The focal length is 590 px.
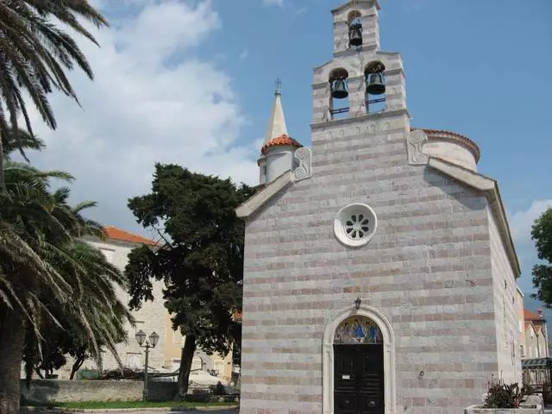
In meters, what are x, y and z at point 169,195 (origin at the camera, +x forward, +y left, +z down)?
(31.44, 5.66, -0.62)

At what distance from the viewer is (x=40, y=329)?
19422 millimetres

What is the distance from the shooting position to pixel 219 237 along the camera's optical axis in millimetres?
31469

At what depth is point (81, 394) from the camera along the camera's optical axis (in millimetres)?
28969

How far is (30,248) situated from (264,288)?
258 inches

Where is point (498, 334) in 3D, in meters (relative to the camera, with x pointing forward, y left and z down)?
(15.03, -5.67, 3.23)

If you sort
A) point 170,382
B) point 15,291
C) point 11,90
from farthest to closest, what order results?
point 170,382, point 15,291, point 11,90

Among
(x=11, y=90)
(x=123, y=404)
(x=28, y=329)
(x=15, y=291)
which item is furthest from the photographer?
(x=123, y=404)

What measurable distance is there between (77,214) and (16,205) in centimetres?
326

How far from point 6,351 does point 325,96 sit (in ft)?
40.2

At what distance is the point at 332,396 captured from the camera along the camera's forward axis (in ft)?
52.4

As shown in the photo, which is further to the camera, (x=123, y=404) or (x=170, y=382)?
(x=170, y=382)

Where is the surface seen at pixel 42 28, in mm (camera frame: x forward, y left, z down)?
(13992, 5519, -4234)

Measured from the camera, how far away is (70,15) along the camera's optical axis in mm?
14117

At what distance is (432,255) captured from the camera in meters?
15.7

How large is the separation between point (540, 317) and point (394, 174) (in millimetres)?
67762

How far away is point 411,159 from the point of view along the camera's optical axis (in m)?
16.7

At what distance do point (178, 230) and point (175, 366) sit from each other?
23.5 meters

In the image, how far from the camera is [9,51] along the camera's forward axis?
12656 mm

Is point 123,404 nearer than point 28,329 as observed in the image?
No

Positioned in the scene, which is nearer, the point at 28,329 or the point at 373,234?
the point at 373,234

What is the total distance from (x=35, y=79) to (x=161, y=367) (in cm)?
3861

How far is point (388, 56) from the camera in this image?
17.6m
